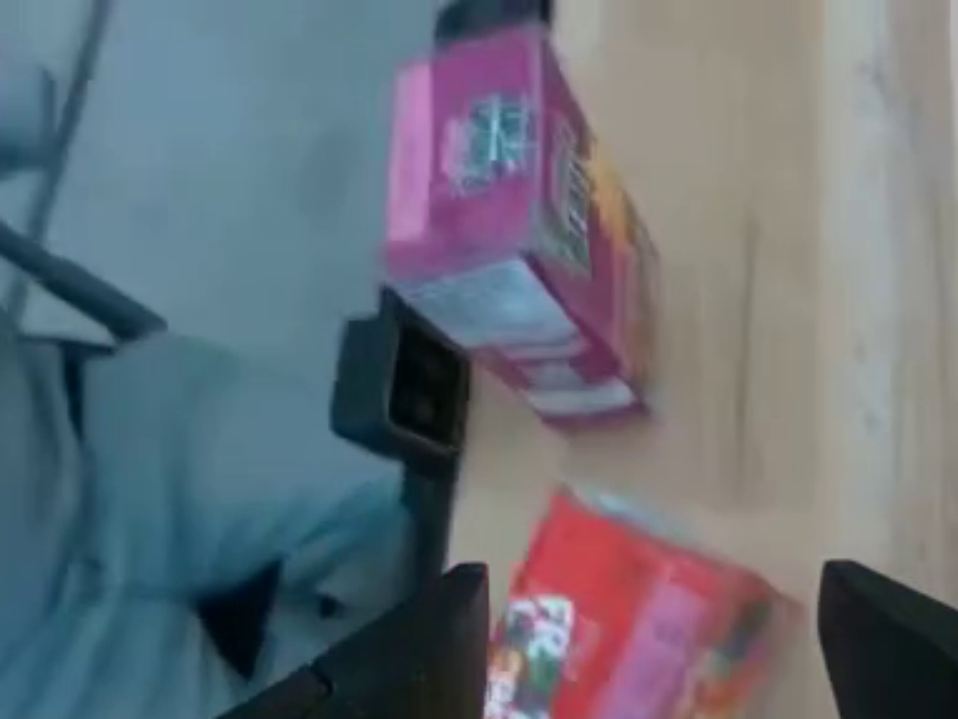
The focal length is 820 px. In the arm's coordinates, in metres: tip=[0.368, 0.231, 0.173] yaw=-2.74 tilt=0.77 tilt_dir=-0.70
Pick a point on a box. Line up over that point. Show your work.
Box: at (522, 259)
Where the gripper would land: (822, 666)
Gap right in the image ≈ -0.047 m
Gap up in the image ≈ 0.089 m
Image right, in the arm's axes = (cos(yaw), sin(yaw)) = (cos(-2.74), sin(-2.74)) = (-0.920, -0.391)
Image up, in the arm's axes = (-sin(yaw), cos(yaw)) = (0.391, -0.920)
Move = gap right × image right + gap up × image up = -0.047 × (-0.920, -0.391) + 0.089 × (0.391, -0.920) = (0.078, -0.064) m
New position = tip + move = (0.368, 0.231) + (0.078, -0.064) = (0.446, 0.167) m
Distance to move = √(0.078² + (-0.064)²) = 0.101 m
Lined up already (within 0.02 m)? 0.101 ≥ 0.02, so no
